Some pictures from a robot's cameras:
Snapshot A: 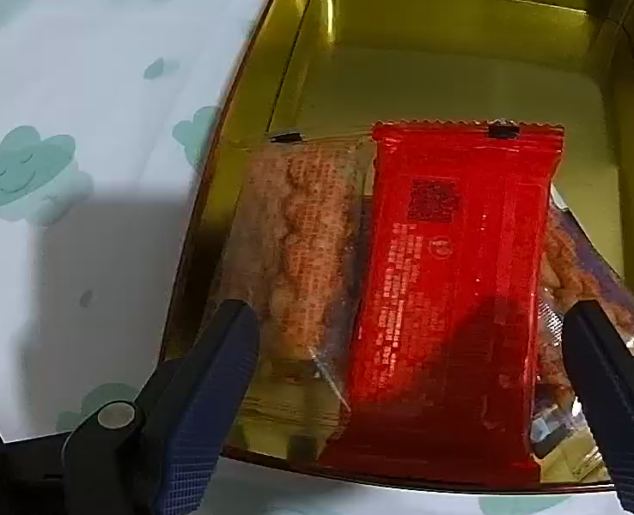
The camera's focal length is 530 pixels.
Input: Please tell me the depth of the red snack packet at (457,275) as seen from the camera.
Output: It's about 14.7 cm away.
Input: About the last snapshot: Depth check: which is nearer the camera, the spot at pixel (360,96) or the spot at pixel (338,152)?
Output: The spot at pixel (338,152) is closer to the camera.
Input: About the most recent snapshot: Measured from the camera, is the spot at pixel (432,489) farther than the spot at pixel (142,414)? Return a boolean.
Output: true
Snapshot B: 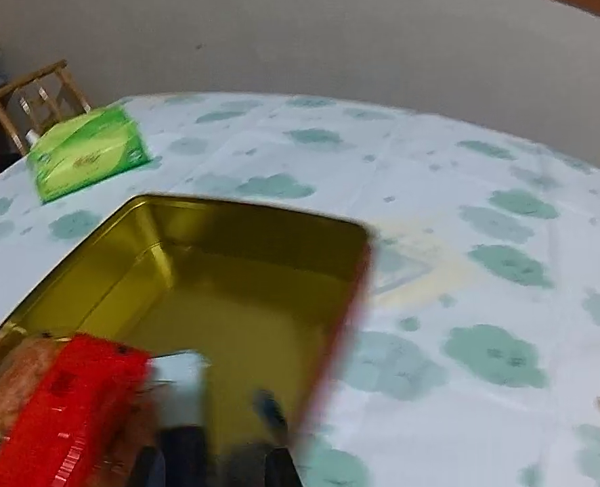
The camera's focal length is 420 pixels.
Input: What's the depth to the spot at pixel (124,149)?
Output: The depth is 42.8 cm.
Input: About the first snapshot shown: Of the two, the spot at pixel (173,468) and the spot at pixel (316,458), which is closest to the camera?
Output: Closer: the spot at pixel (173,468)
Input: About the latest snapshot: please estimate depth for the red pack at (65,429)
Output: That's 14.0 cm.
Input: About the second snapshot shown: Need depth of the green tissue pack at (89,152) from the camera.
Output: It's about 41.3 cm away.
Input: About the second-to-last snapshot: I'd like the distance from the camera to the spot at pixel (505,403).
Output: Close to 13.6 cm.
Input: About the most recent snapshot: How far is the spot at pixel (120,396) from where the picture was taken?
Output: Estimated at 15.1 cm.
